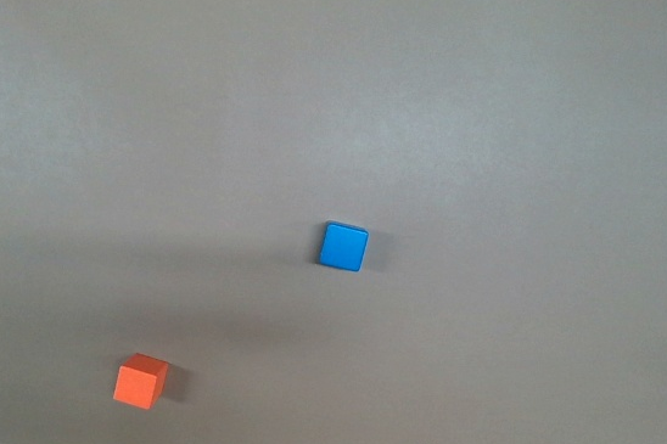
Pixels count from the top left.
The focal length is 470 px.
<question>Which way could the red block located at 144,374 slide in the image and risk hitting the blue block located at 343,247, right or left?
a: left b: right</question>
<answer>b: right</answer>
<question>In a mirror-image copy of this photo, is the blue block located at 343,247 to the right or left of the red block located at 144,374?
a: left b: right</question>
<answer>a: left</answer>
